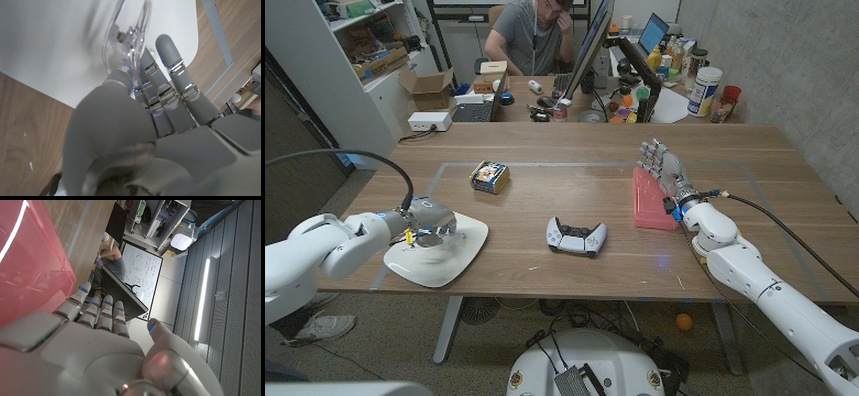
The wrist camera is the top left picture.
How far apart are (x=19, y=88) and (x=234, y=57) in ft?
1.526

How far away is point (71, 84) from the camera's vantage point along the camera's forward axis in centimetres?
15.2

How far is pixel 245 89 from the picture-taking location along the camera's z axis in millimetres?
876

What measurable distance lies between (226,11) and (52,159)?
413 millimetres

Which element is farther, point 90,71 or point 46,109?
point 46,109

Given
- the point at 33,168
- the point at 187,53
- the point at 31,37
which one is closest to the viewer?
the point at 31,37

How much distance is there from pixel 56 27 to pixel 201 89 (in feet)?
1.207

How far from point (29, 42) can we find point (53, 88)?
0.151 ft

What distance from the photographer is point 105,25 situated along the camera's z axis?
0.131 meters

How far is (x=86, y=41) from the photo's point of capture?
13.2 centimetres

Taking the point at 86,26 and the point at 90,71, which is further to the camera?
the point at 90,71

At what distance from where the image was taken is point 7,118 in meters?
0.163

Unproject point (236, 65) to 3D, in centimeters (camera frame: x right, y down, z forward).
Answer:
(34.2, -9.4, 36.2)

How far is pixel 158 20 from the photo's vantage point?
0.487 ft

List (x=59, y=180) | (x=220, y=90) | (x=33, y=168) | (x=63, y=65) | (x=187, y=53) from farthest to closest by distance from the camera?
(x=220, y=90)
(x=59, y=180)
(x=33, y=168)
(x=187, y=53)
(x=63, y=65)

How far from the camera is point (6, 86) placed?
0.471ft

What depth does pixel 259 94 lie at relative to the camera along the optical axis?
5.183ft

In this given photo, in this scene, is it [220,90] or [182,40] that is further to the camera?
[220,90]

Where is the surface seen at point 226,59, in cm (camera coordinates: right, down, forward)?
(26.1, -9.6, 31.0)

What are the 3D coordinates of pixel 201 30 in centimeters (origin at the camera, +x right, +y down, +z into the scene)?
(13.1, -11.2, 21.4)

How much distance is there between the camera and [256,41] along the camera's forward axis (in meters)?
0.330

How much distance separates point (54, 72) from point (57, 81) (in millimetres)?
11

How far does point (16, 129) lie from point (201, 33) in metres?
0.326
